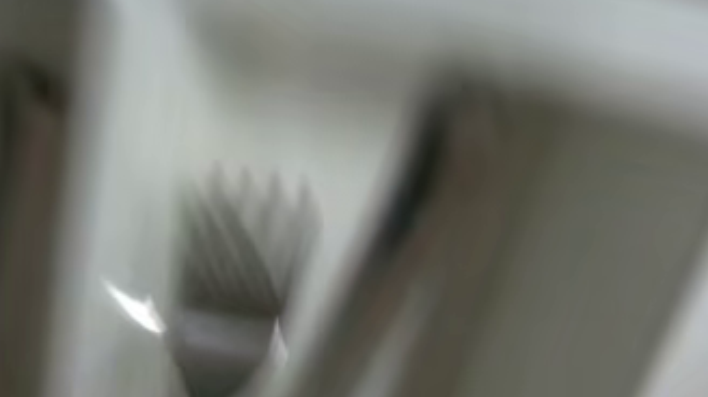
- distance from camera to the spot at pixel (44, 5)? No need to be exact.
- 13 centimeters.
- distance from camera to the spot at pixel (547, 201)? No need to be exact.
- 16 centimeters.
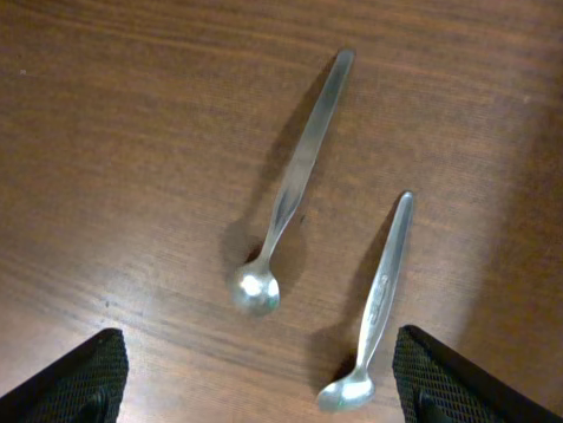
- distance from camera to the spot at pixel (427, 366)? No need to be exact.
- 8 centimeters.
- distance from camera to the spot at pixel (340, 313)? No need to be exact.
- 20 centimeters.
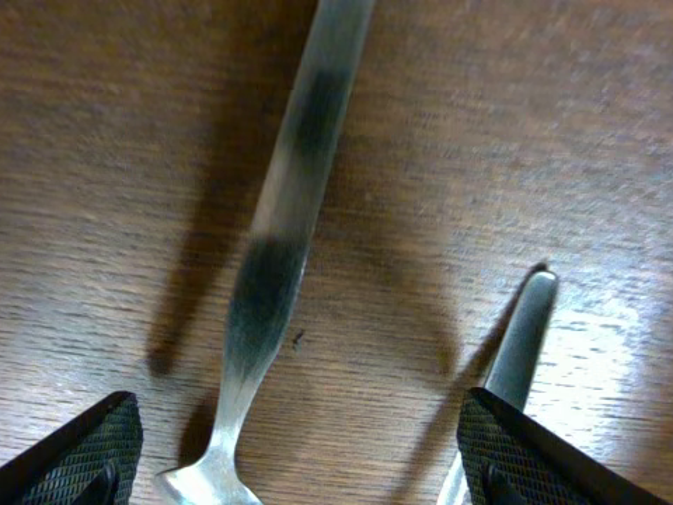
- distance from camera to the spot at pixel (532, 385)? No need to be exact.
- 10 centimeters.
- distance from camera to the spot at pixel (604, 45)? No need to be exact.
- 7 centimeters.
